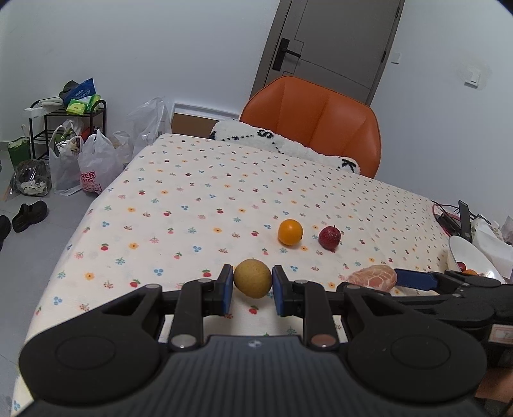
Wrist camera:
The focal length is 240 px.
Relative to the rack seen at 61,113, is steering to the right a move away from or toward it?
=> away from
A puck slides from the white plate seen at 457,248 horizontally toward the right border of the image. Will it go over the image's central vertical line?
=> no
